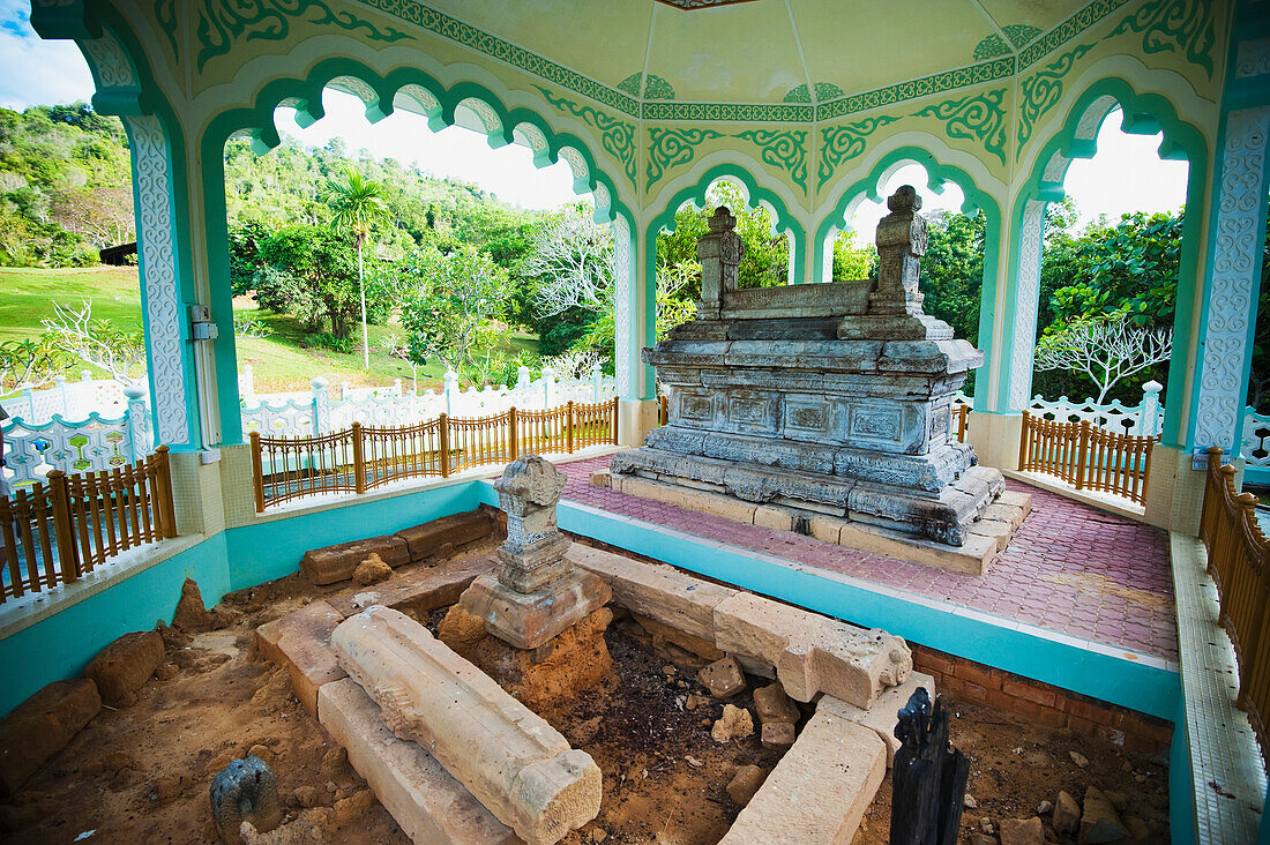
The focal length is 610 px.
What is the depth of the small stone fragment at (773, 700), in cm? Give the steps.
Endpoints: (754, 703), (795, 703)
Physical size ~ 25.3 cm
Size in pixels = 795 - 754 = 41 px
Distance from the camera = focal length * physical size / size in pixels = 610 * 25.3 / 41 = 376.4 cm
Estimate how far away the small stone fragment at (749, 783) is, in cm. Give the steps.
Endpoints: (758, 766), (732, 802)
Physical size ~ 23.1 cm
Size in pixels = sqrt((758 - 732)**2 + (802 - 766)**2) = 44 px
Distance from the camera = focal length * physical size / size in pixels = 610 * 23.1 / 44 = 320.2 cm
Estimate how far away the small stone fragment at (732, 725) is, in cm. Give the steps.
Endpoints: (711, 730), (753, 730)
Physical size ~ 25.8 cm
Size in pixels = 753 - 711 = 42 px
Distance from the camera = focal length * physical size / size in pixels = 610 * 25.8 / 42 = 374.7 cm
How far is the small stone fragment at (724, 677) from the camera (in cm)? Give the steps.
Endpoints: (703, 686), (741, 667)
Physical size ~ 27.9 cm
Size in pixels = sqrt((741 - 703)**2 + (686 - 667)**2) = 42 px
Distance from the camera = focal length * physical size / size in pixels = 610 * 27.9 / 42 = 405.2 cm
